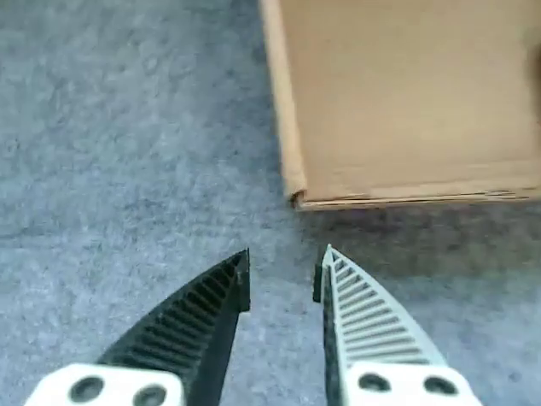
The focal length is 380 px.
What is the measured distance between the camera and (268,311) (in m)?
0.188

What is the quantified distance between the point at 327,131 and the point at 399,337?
120 mm

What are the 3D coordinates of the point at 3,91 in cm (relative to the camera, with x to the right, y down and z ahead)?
(-14.0, -5.9, 20.2)

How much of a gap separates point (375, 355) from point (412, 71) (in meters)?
0.152

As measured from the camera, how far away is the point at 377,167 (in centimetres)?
18.9

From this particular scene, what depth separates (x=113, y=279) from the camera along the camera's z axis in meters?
0.191

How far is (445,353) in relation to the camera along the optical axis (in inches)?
7.21

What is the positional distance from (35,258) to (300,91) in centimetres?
15.8

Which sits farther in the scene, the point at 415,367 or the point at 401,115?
the point at 401,115

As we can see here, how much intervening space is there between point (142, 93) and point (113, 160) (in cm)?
3.7

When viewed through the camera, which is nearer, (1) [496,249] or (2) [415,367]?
(2) [415,367]

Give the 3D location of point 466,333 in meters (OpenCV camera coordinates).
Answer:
(0.093, 0.062, 0.183)

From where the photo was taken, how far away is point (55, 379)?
7.2 cm

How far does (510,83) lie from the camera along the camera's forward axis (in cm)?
18.9

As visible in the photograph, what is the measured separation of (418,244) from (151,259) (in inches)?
5.17

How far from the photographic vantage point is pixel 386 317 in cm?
9.9

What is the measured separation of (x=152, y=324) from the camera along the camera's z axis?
0.300ft

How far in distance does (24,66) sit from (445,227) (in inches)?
9.08

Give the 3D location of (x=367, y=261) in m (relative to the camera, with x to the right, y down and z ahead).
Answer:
(0.047, 0.029, 0.188)

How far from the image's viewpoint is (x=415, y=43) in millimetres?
193
